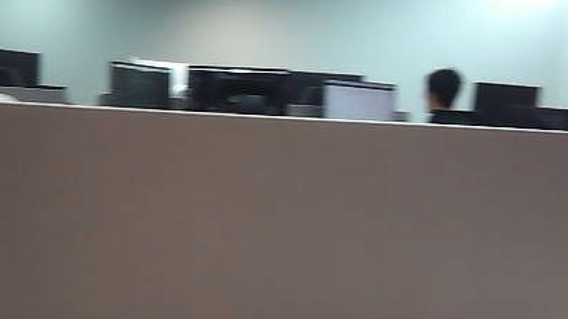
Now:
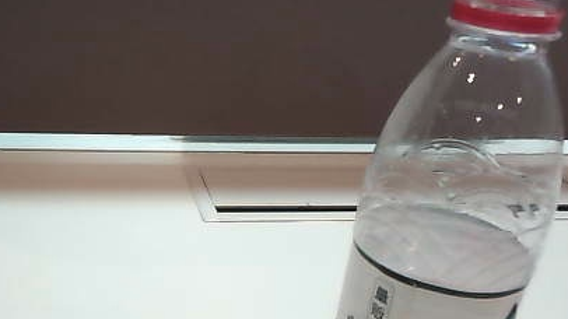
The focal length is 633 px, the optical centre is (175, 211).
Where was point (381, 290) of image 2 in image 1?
out of view
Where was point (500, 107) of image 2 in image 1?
out of view
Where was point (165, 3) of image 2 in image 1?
[4, 308]
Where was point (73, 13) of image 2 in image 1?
out of view
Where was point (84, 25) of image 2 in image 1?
out of view
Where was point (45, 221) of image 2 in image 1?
out of view
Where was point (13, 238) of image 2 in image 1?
out of view
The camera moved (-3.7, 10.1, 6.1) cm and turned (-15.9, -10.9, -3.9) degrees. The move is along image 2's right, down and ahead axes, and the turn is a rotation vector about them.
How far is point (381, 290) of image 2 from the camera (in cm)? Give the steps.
Match in image 1: out of view, so can't triangulate
Depth ≈ 22.7 cm
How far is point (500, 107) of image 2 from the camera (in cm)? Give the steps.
Match in image 1: out of view, so can't triangulate
Depth ≈ 19.8 cm
